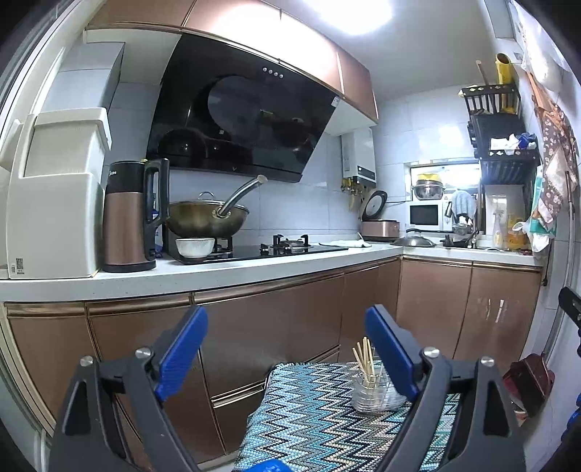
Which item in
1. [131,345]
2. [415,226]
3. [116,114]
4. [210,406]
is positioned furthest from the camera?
[415,226]

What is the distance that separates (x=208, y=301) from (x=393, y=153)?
6.353ft

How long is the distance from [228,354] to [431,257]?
1131 millimetres

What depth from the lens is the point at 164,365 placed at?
0.07m

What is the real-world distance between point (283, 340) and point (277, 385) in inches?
5.94

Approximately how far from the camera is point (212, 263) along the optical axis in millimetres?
581

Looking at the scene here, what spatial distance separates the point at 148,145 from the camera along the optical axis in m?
0.73

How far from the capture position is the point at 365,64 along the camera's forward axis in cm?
121.7

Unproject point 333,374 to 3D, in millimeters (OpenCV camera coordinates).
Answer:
(140, 393, 588)

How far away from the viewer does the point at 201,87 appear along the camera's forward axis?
67.1cm

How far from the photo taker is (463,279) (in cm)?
91.1

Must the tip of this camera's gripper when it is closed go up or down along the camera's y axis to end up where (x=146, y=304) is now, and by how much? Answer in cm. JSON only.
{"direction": "down", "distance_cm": 9.4}

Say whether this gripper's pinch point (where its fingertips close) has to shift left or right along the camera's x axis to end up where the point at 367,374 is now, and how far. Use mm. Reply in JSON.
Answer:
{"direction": "right", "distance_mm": 184}

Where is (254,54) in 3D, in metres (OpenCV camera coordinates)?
(-0.138, -0.807, 0.680)

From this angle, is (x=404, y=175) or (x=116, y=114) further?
(x=404, y=175)

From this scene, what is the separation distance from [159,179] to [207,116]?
1.662ft

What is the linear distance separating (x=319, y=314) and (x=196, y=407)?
1.689 feet

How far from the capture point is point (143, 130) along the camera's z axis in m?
0.79

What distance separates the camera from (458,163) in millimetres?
1335

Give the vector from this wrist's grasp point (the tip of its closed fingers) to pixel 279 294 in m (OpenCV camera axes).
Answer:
(-0.023, 0.109, 0.505)

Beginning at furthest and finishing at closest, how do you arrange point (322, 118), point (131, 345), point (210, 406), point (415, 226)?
point (415, 226) > point (322, 118) > point (210, 406) > point (131, 345)

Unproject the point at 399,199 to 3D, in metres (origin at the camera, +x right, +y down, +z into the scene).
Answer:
(0.969, -0.394, 1.734)

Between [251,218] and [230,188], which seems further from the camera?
[251,218]

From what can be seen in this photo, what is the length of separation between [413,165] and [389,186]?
300mm

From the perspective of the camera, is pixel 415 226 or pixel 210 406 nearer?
pixel 210 406

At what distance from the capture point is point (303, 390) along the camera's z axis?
52.3 centimetres

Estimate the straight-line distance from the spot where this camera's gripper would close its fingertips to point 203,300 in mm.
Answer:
422
